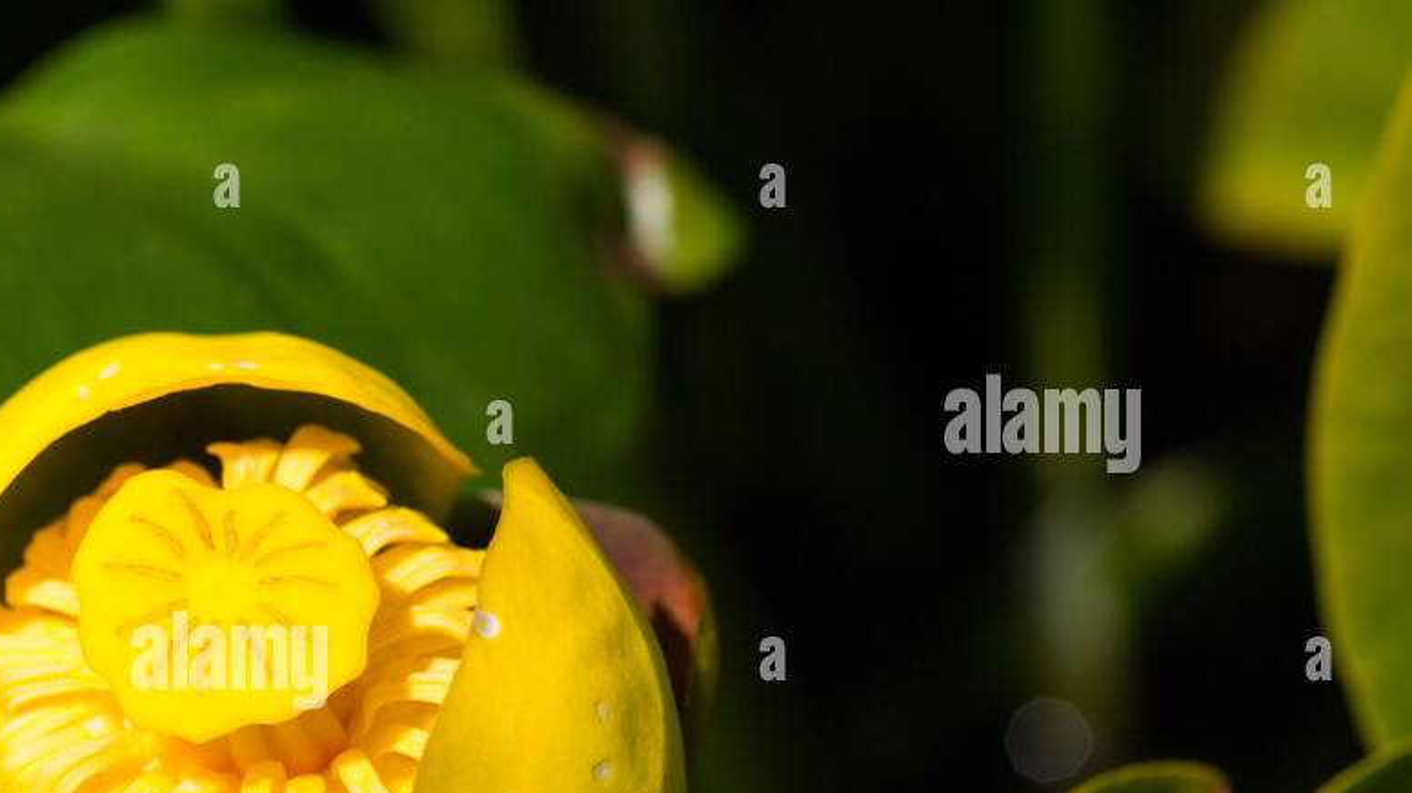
I want to know how far the yellow water lily is from the camera. No need to be exact. Tell me briefly. Answer: Estimated at 0.19 metres.
what is distance between the flower center at pixel (222, 710) and the outer yellow petal at pixel (530, 792)
No need to be exact. Answer in a sentence. Answer: That's roughly 0.02 metres.
The flower center at pixel (222, 710) and point (11, 230): which one is nearer to the camera? Tell me briefly. Answer: The flower center at pixel (222, 710), I think.
Compute the depth of the outer yellow petal at pixel (530, 792) in camera coordinates. No need to be exact. Answer in a sentence. Answer: It's about 0.18 metres away.
